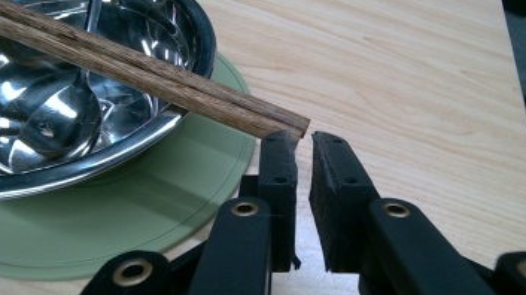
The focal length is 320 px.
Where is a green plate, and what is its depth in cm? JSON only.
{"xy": [46, 236], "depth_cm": 12.8}
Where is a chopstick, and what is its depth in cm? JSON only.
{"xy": [195, 93], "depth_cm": 9.4}
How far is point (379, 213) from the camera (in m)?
0.07
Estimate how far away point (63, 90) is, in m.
0.15
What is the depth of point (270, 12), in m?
0.25
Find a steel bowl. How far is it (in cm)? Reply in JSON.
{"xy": [154, 18], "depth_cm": 16.4}
